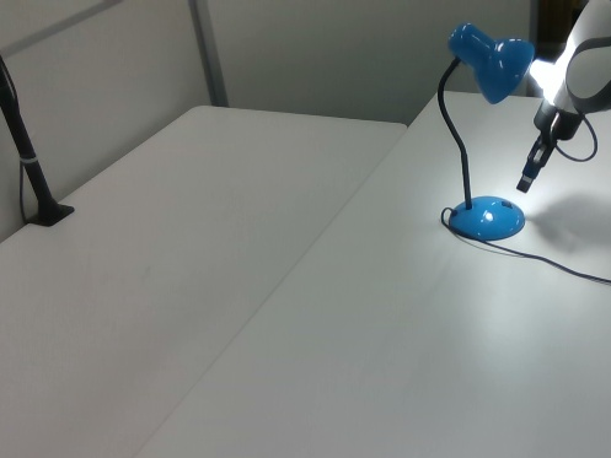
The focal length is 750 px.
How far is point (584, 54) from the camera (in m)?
1.058
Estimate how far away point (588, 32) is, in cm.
113.7
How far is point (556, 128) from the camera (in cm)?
124.0
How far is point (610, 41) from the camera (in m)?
1.035
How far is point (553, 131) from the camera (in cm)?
124.5
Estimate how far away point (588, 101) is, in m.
1.071
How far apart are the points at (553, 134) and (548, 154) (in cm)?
4.8
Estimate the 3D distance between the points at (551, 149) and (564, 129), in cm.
5.0
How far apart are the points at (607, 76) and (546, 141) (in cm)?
22.8
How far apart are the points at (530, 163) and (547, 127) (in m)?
0.066
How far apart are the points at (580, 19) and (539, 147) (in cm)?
21.5
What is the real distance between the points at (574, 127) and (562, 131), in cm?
2.2
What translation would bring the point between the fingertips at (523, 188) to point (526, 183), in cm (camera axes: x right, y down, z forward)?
0.3, -0.5, -2.3
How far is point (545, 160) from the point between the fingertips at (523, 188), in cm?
8.0
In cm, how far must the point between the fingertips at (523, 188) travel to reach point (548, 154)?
9.4
